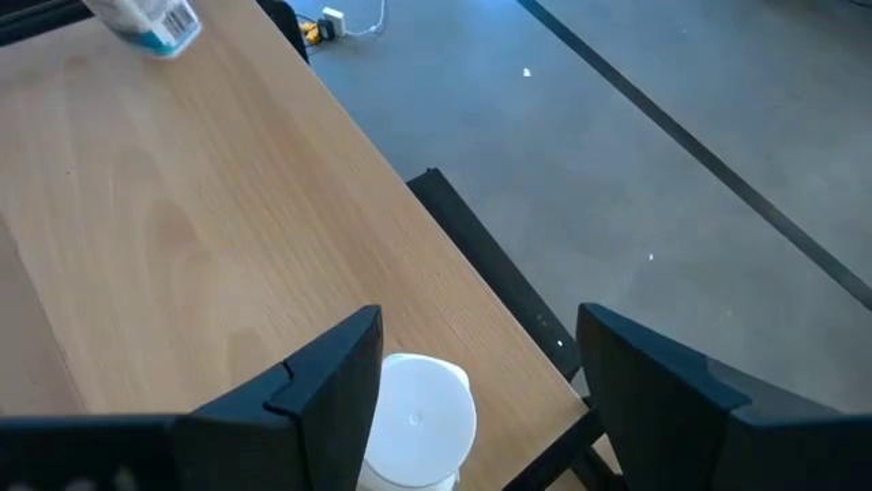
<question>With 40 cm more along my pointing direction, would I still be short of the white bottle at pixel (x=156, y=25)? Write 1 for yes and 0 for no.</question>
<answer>0</answer>
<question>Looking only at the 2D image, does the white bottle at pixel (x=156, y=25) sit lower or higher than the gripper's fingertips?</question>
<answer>Higher</answer>
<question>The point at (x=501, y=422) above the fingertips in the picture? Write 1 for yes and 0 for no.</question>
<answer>0</answer>
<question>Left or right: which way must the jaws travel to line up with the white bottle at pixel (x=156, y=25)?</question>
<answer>Left</answer>
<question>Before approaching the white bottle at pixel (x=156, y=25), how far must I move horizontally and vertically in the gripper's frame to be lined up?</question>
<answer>19.6 cm left, 9.0 cm up</answer>
